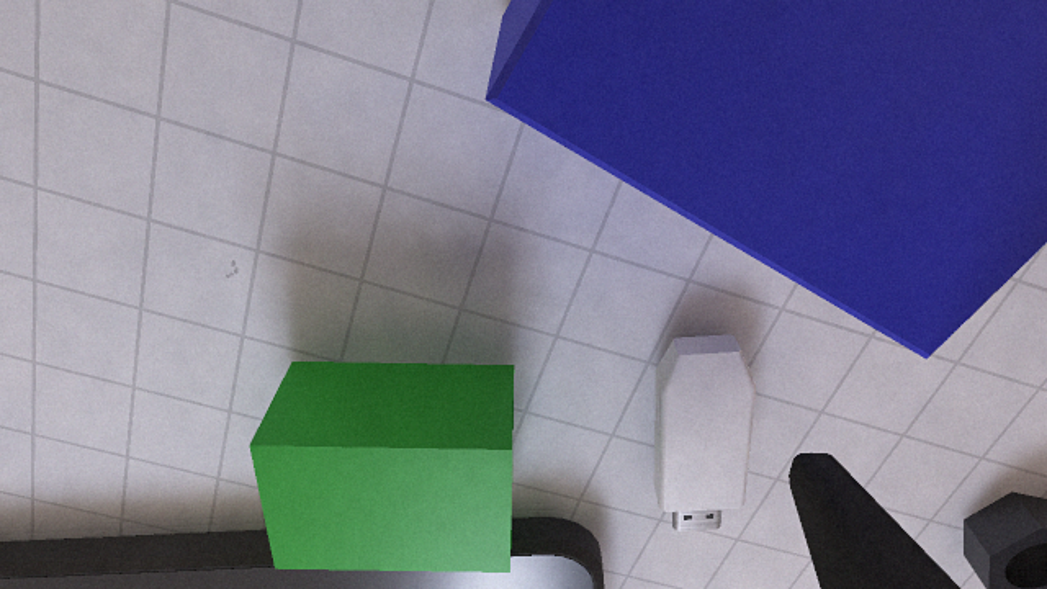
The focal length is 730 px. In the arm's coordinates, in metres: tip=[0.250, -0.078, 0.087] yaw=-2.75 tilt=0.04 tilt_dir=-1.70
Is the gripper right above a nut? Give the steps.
Nut: at (1005, 539)
Spot straight below the gripper: (394, 351)
Offset right in the image ≈ 0.101 m
Offset up in the image ≈ -0.030 m
Image right, in the arm's axes = (cos(yaw), sin(yaw)) = (cos(-2.75), sin(-2.75)) = (-0.924, -0.382)
Image up, in the arm's axes = (-sin(yaw), cos(yaw)) = (0.382, -0.924)
Move = offset right * image right + offset up * image up = 0.101 * (-0.924, -0.382) + (-0.030) * (0.382, -0.924) = (-0.105, -0.011) m
New position = tip + move = (0.250, -0.078) + (-0.105, -0.011) = (0.145, -0.089) m
Length of the move = sqrt((-0.105)^2 + (-0.011)^2) = 0.106 m
Lined up (within 0.02 m)? 0.106 >= 0.02, so no
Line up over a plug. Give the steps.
Plug: at (702, 429)
Spot straight below the gripper: (394, 351)
Offset right in the image ≈ 0.048 m
Offset up in the image ≈ -0.008 m
Image right, in the arm's axes = (cos(yaw), sin(yaw)) = (cos(-2.75), sin(-2.75)) = (-0.924, -0.382)
Image up, in the arm's axes = (-sin(yaw), cos(yaw)) = (0.382, -0.924)
Move = offset right * image right + offset up * image up = 0.048 * (-0.924, -0.382) + (-0.008) * (0.382, -0.924) = (-0.047, -0.011) m
New position = tip + move = (0.250, -0.078) + (-0.047, -0.011) = (0.203, -0.089) m
Length of the move = sqrt((-0.047)^2 + (-0.011)^2) = 0.048 m
Lined up before moving (within 0.02 m)? 0.048 >= 0.02, so no
